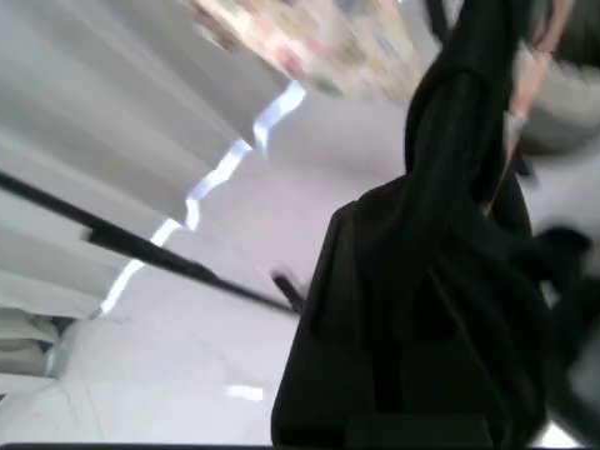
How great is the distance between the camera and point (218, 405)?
4.155ft

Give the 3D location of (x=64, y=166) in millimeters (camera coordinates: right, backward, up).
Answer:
(-729, -1307, 180)

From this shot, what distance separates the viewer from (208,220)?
159.1cm

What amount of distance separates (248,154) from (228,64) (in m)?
0.347

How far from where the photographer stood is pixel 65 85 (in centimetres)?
118.7

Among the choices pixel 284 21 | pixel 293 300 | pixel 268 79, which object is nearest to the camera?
pixel 284 21

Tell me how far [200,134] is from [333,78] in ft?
3.169

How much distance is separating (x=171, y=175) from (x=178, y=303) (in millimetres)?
476

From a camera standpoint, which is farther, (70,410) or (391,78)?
(70,410)

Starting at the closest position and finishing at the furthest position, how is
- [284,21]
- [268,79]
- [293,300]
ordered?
[284,21] → [293,300] → [268,79]

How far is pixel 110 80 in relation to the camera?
4.090ft

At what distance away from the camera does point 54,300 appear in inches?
59.87

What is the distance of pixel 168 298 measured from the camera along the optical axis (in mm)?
1535

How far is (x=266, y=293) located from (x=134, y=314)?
0.588 m

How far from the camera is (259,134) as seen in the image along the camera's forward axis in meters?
1.623

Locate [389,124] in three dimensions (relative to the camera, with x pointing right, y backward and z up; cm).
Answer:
(31.0, -136.7, 34.3)

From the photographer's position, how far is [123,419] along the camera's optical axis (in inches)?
56.05

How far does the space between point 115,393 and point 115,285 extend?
16.25 inches

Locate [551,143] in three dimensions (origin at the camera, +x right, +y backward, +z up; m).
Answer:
(0.616, -0.934, 0.200)

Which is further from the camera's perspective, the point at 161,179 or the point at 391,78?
the point at 161,179

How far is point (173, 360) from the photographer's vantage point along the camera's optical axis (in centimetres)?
141.7

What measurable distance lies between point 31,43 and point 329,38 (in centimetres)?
91.3

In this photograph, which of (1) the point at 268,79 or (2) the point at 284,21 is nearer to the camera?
(2) the point at 284,21
